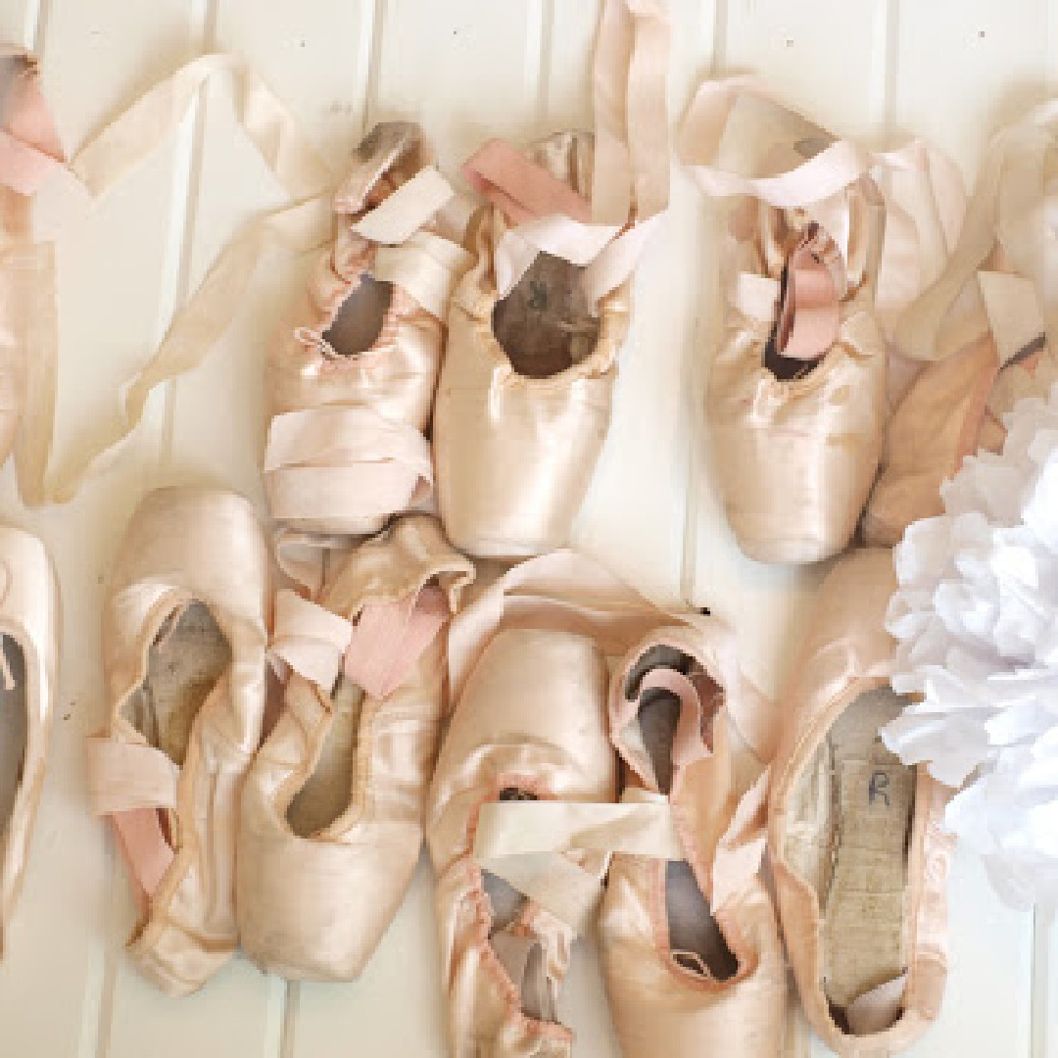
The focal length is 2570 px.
The breadth of the pointe shoe at <181, 721> is about seven centimetres.
As far as I can tell, the pointe shoe at <181, 721> is one hundred eighteen centimetres from the camera.
The vector from the pointe shoe at <181, 721> to the insole at <865, 854> has a length of thirty-two centimetres.
